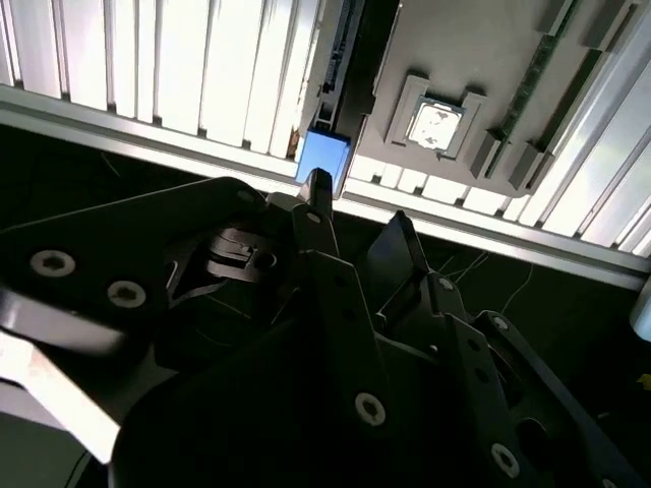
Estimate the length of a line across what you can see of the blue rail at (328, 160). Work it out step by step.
True size ≈ 2.1 cm
Edges: (300, 155), (344, 164)
Size in pixels = sqrt((344 - 300)^2 + (164 - 155)^2) = 45 px
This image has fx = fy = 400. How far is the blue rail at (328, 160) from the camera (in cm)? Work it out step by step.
Distance from the camera = focal length * true size / size in pixels = 400 * 2.1 / 45 = 18.7 cm
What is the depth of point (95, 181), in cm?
133.2
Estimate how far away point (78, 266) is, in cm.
6.8
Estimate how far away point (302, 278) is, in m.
0.09
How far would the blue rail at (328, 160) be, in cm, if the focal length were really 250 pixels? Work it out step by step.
Distance from the camera = focal length * true size / size in pixels = 250 * 2.1 / 45 = 11.7 cm
